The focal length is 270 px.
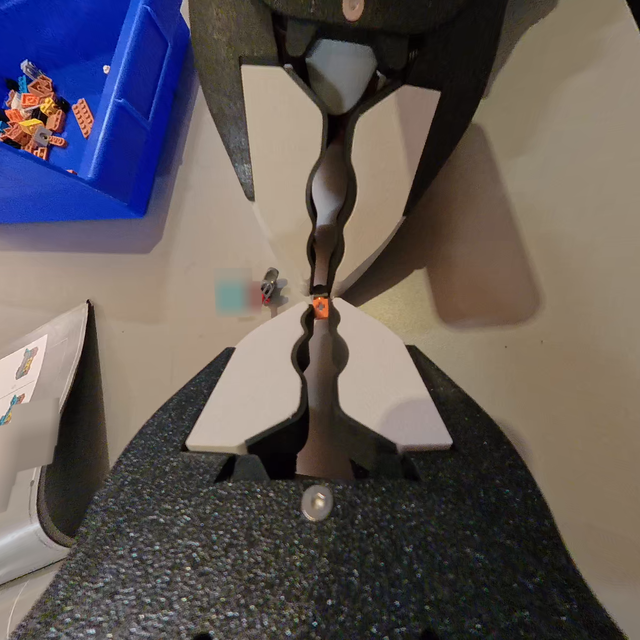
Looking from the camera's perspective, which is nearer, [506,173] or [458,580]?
[458,580]

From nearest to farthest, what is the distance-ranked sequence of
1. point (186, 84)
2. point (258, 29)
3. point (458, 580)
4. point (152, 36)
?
1. point (458, 580)
2. point (258, 29)
3. point (152, 36)
4. point (186, 84)

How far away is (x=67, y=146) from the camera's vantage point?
26.2cm

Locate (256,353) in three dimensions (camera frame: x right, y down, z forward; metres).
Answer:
(-0.021, 0.011, 0.091)

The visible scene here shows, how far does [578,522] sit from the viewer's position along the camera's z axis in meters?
0.111

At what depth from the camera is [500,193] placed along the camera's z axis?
0.145 meters

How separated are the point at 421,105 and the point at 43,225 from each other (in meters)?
0.340

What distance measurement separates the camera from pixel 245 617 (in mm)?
38

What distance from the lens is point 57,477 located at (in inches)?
7.57

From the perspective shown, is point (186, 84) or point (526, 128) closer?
point (526, 128)

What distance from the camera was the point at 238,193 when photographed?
0.645 feet

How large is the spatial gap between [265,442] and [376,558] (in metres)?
0.033

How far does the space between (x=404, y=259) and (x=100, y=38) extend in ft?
1.220

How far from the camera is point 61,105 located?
0.880 ft

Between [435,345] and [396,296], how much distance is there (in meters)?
0.034

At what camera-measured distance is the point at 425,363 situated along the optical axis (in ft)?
0.285

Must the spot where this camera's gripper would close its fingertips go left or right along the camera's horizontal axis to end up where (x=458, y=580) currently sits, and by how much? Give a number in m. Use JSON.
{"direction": "right", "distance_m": 0.022}

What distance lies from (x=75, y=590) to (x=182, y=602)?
2.0 cm

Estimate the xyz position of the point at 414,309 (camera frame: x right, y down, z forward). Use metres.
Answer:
(0.051, -0.006, 0.146)

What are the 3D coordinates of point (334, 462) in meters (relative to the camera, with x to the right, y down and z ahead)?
(0.008, 0.076, 0.143)

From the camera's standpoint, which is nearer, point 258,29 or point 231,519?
point 231,519

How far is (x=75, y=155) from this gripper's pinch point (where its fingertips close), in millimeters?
298

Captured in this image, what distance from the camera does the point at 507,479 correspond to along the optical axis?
5.7 cm

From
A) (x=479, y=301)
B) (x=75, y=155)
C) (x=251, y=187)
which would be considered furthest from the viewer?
(x=75, y=155)

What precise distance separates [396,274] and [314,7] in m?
0.109

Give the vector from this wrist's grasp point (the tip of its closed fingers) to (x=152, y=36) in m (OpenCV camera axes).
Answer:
(-0.120, -0.195, 0.049)

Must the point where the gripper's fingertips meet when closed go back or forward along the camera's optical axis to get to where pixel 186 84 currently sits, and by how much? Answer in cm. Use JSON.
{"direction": "forward", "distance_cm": 9.2}
